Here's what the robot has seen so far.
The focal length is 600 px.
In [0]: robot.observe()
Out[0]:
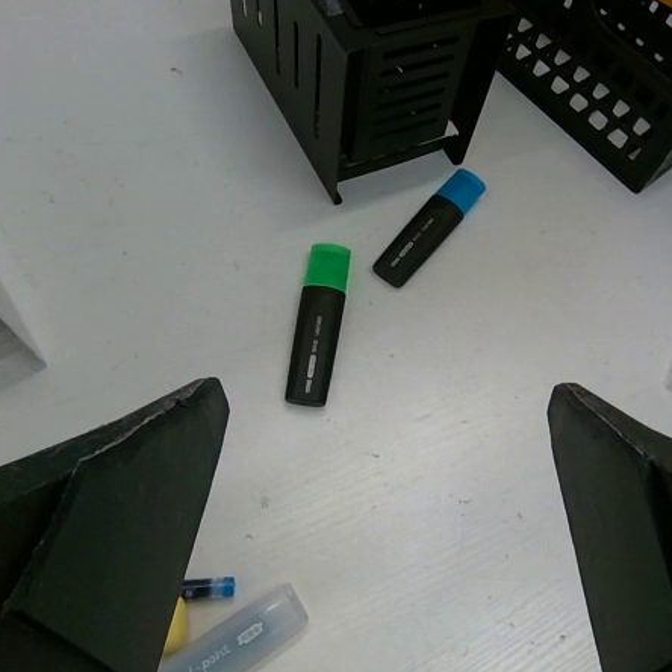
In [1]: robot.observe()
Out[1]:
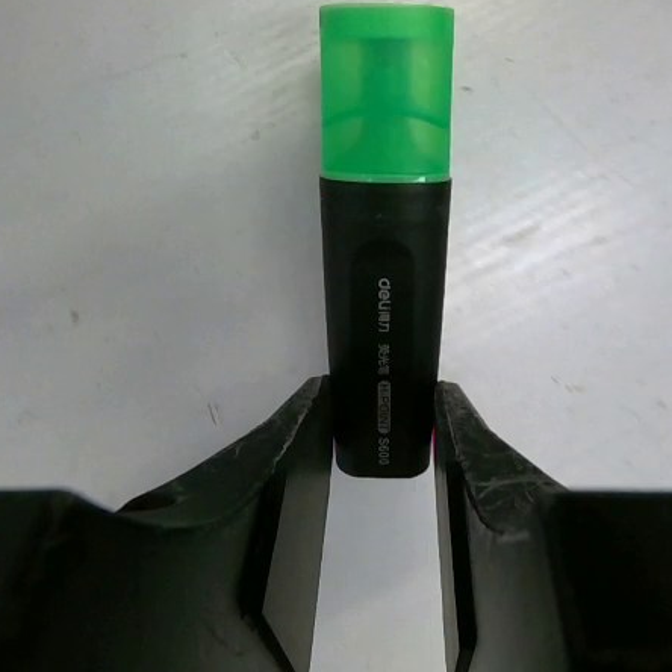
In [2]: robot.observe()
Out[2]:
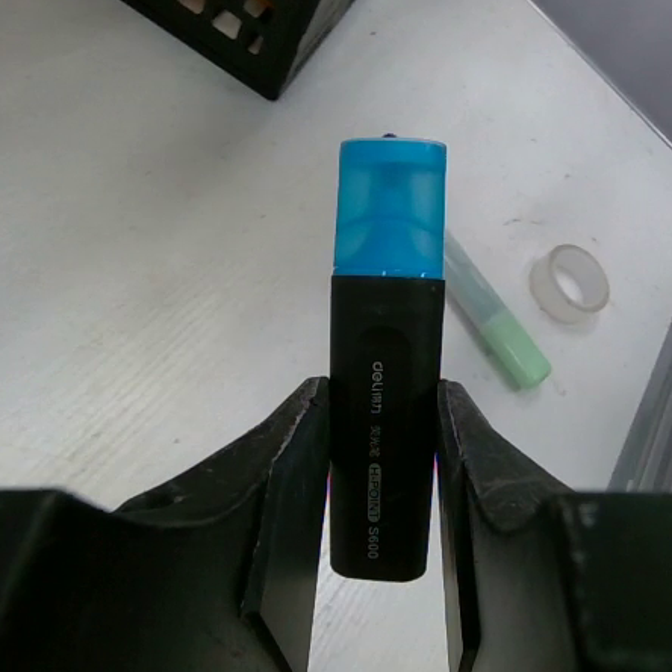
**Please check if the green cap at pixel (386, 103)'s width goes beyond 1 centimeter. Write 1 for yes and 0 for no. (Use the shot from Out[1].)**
1

